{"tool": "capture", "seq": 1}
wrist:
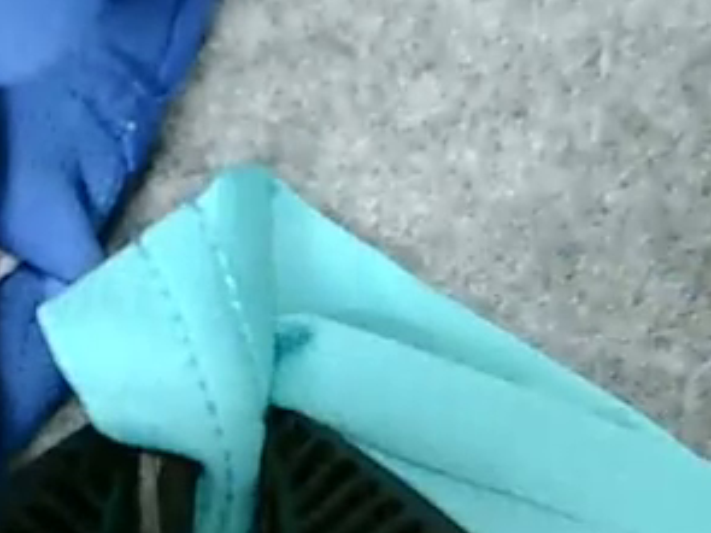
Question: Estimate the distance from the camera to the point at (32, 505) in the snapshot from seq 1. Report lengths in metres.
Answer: 0.10 metres

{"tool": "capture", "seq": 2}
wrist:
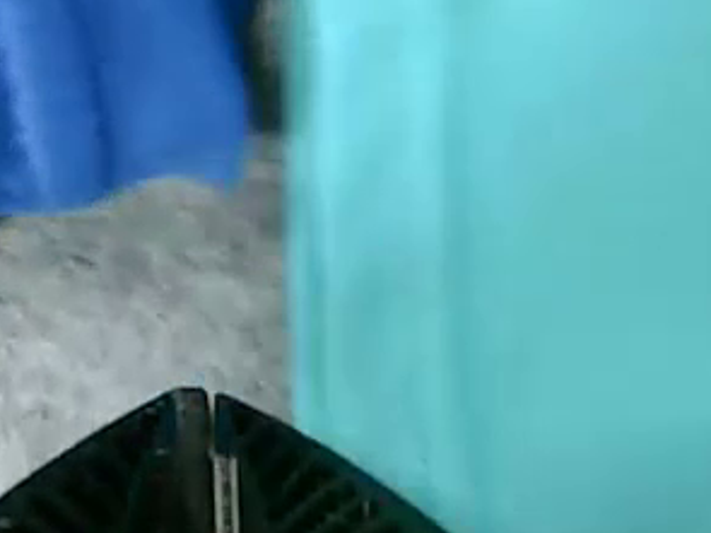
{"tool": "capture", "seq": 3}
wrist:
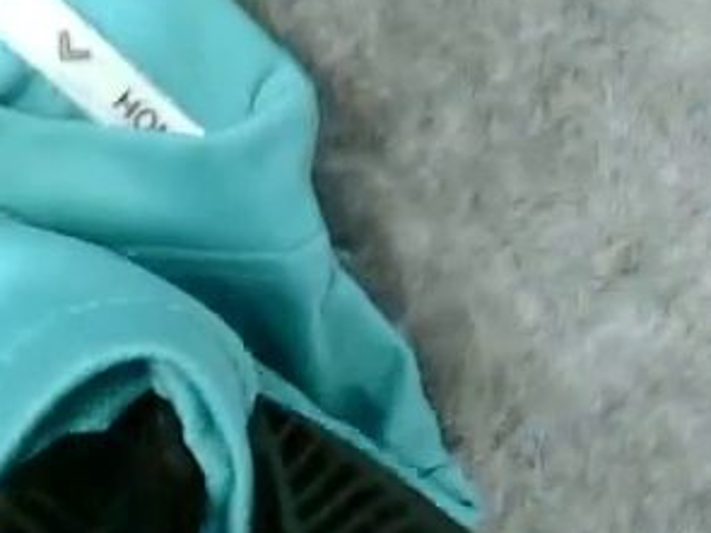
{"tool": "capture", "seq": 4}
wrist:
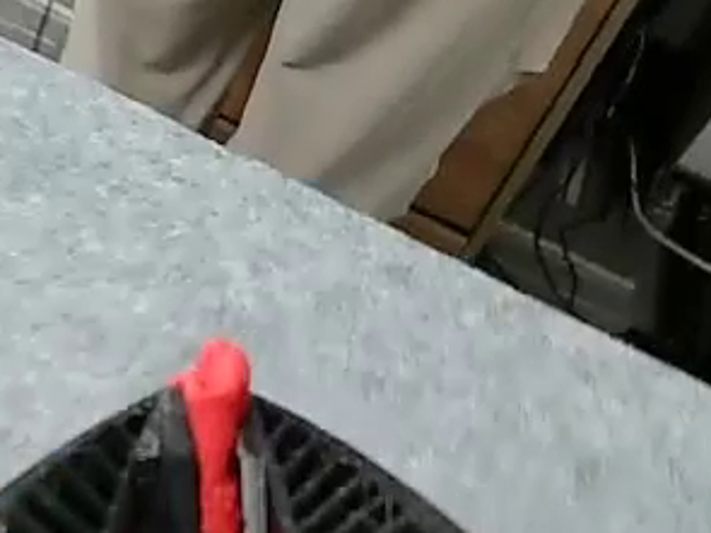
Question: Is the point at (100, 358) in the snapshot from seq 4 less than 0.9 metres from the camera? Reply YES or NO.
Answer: YES

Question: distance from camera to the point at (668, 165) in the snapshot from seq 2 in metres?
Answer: 0.13 metres

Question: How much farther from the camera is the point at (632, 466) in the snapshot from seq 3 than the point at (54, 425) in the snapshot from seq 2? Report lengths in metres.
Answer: 0.06 metres

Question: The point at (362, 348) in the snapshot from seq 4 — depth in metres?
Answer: 0.40 metres

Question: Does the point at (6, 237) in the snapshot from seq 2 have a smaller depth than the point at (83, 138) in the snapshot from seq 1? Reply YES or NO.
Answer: NO

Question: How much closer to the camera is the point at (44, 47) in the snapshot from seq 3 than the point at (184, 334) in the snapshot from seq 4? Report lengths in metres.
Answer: 0.22 metres

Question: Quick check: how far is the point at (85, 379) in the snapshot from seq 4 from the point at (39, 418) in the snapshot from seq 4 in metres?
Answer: 0.02 metres

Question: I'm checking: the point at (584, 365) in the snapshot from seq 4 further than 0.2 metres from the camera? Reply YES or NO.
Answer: YES

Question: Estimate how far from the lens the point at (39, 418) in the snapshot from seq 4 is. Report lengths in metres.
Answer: 0.34 metres

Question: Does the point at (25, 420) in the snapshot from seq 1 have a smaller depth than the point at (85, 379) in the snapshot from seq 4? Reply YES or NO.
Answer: YES

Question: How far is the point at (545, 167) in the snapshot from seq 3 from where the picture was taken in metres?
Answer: 0.20 metres

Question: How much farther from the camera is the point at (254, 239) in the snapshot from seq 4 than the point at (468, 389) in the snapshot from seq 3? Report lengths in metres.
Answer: 0.23 metres

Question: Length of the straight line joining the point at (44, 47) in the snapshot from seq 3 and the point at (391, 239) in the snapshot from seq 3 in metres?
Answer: 0.07 metres

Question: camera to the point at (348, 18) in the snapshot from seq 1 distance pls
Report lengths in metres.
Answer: 0.13 metres

